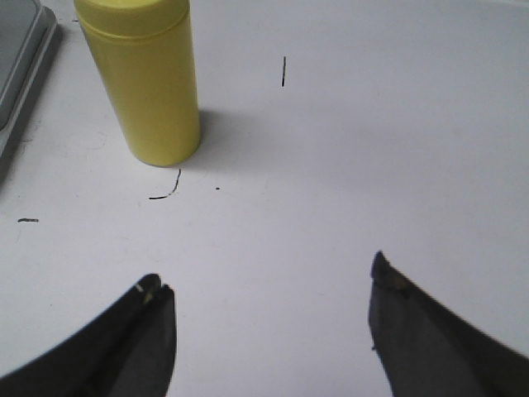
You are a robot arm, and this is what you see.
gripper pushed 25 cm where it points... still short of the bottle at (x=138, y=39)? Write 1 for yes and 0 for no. 0
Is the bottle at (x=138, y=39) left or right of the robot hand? left
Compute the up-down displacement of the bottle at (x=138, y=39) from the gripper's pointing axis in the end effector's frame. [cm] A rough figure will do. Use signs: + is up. 7
